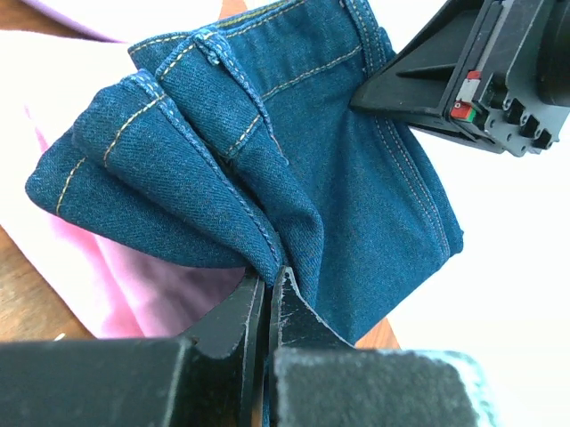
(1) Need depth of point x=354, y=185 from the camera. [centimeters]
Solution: 20.8cm
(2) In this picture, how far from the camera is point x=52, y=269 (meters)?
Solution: 0.159m
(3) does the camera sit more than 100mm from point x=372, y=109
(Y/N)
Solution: Y
